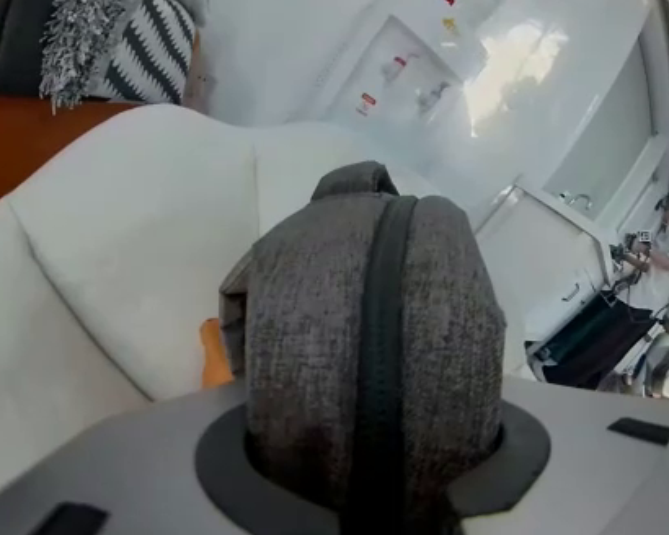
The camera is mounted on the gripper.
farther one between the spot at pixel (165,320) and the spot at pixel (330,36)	The spot at pixel (330,36).
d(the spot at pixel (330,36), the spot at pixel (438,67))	37 centimeters.
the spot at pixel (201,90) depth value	57 centimeters.
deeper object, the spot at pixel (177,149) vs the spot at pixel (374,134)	The spot at pixel (374,134).
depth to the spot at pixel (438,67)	38 centimeters.
